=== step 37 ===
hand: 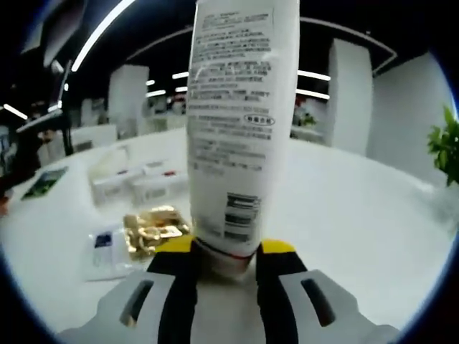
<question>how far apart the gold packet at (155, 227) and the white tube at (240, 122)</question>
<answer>Approx. 14.1cm.</answer>
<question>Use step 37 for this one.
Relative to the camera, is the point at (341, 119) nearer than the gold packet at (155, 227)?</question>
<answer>Nope.</answer>
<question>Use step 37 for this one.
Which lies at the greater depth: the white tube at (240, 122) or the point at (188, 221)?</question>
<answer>The point at (188, 221).</answer>
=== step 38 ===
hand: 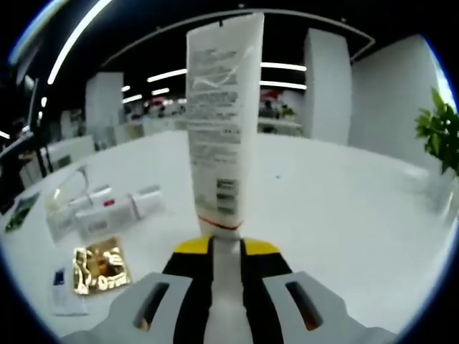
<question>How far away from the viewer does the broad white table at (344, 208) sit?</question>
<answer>Approx. 18.3cm.</answer>
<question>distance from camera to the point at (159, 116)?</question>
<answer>Approx. 445.2cm.</answer>
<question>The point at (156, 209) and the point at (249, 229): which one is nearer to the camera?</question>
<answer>The point at (249, 229).</answer>
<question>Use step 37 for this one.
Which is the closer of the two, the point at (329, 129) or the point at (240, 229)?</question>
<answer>The point at (240, 229).</answer>
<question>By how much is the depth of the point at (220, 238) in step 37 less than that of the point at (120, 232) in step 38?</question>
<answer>5.9cm.</answer>
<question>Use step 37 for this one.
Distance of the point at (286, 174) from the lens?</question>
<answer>Approx. 30.7cm.</answer>
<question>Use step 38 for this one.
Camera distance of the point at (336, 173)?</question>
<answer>Approx. 31.1cm.</answer>
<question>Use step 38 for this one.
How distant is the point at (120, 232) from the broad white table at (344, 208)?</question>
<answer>Approx. 31.7cm.</answer>
